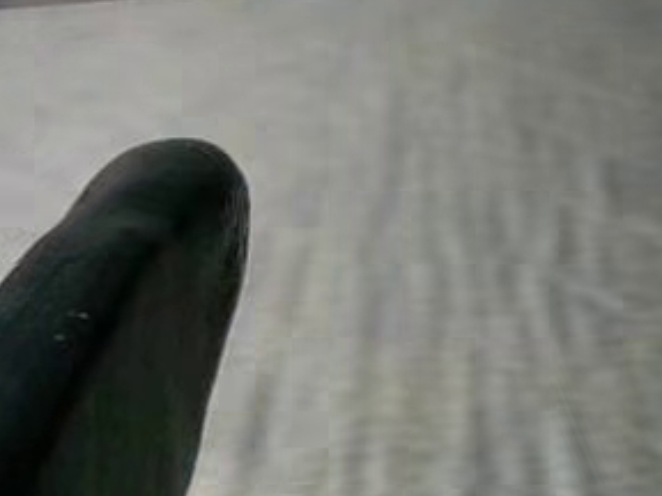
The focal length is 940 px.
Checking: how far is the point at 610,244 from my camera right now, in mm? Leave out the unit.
771
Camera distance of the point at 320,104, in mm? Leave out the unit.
1037
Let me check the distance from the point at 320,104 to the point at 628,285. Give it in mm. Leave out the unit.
439
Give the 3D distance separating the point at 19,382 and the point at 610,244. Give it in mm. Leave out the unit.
748
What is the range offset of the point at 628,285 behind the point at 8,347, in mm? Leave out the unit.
659
